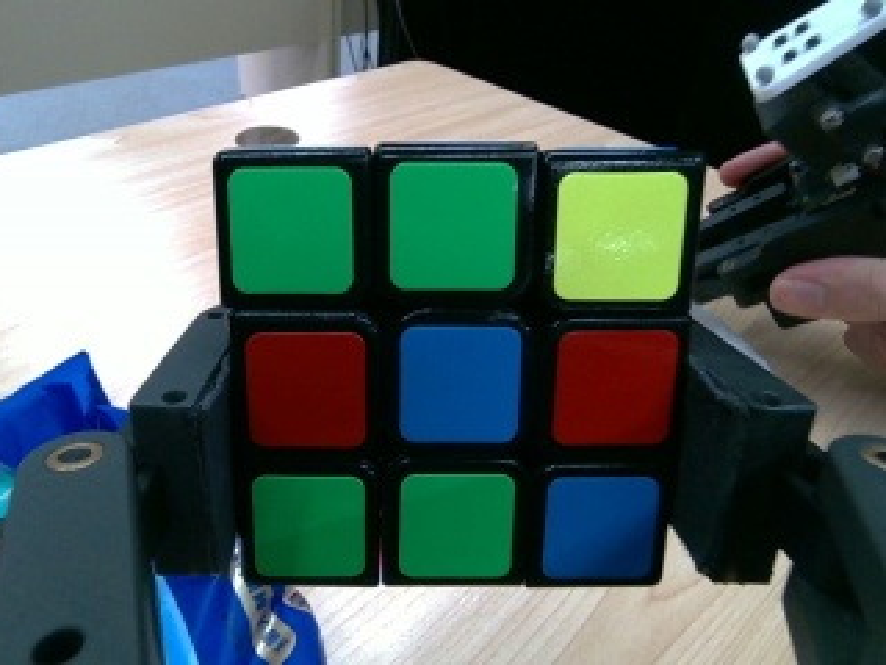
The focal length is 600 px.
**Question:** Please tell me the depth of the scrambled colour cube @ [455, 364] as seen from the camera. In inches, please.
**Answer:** About 3 in.

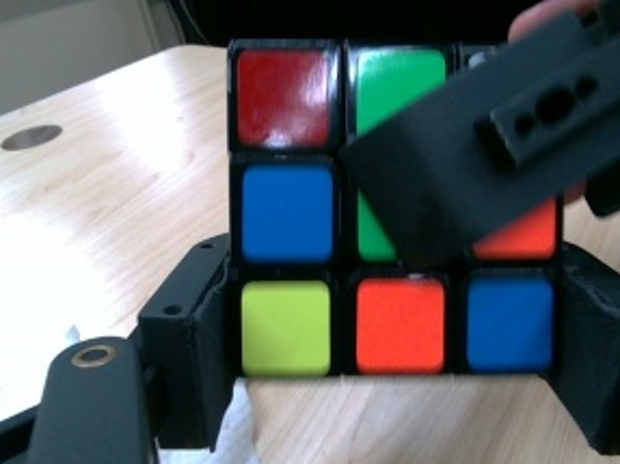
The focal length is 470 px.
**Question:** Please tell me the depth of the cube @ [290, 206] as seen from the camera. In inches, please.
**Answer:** About 3 in.

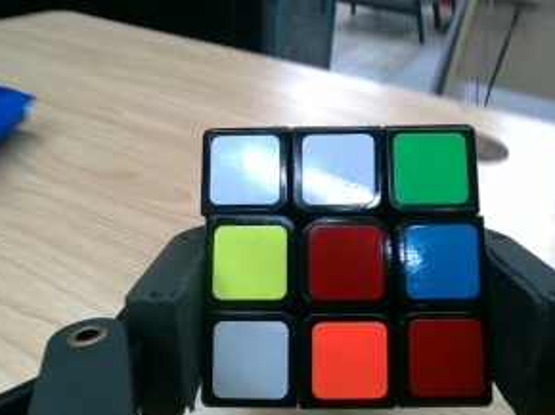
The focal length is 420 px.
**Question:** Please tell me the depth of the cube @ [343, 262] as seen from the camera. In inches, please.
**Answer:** About 3 in.

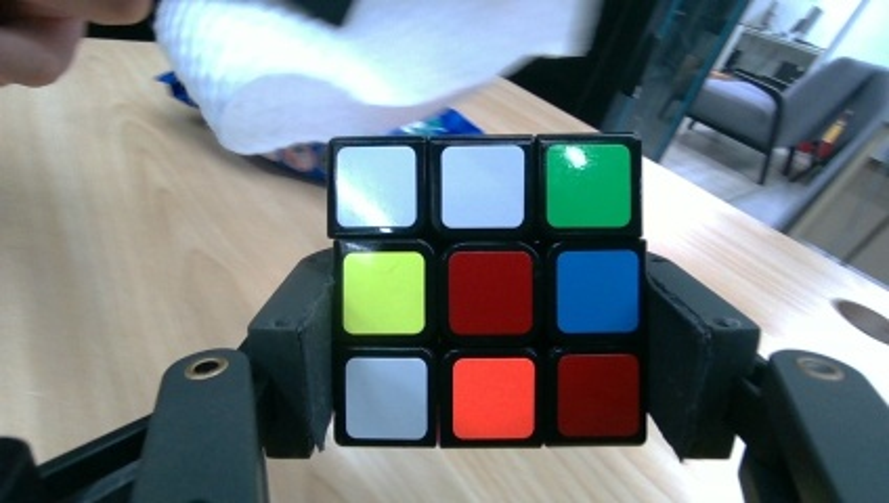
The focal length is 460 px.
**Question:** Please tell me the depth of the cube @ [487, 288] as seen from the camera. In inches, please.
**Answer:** About 3 in.

